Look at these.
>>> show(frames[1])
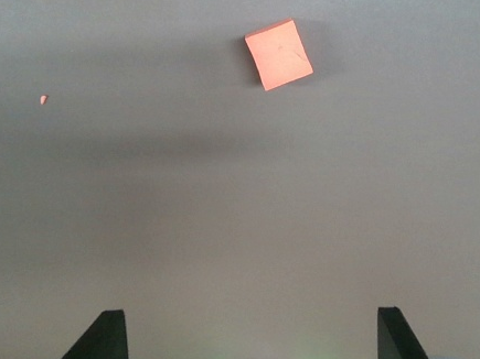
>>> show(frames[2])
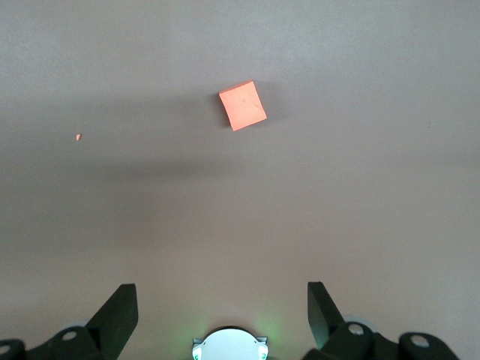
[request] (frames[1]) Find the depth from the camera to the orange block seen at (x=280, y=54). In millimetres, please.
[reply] Close to 473mm.
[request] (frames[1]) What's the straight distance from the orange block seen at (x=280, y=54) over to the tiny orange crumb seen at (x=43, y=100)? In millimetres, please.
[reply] Just about 314mm.
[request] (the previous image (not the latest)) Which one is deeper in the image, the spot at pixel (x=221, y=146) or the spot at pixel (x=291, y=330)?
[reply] the spot at pixel (x=291, y=330)
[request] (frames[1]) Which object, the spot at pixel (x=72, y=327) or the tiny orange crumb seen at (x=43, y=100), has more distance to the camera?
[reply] The spot at pixel (x=72, y=327) is more distant.
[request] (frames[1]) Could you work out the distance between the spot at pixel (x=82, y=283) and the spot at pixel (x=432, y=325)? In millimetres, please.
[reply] 549mm or so.
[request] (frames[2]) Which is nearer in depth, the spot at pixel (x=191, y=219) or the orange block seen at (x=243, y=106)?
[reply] Closer: the orange block seen at (x=243, y=106)
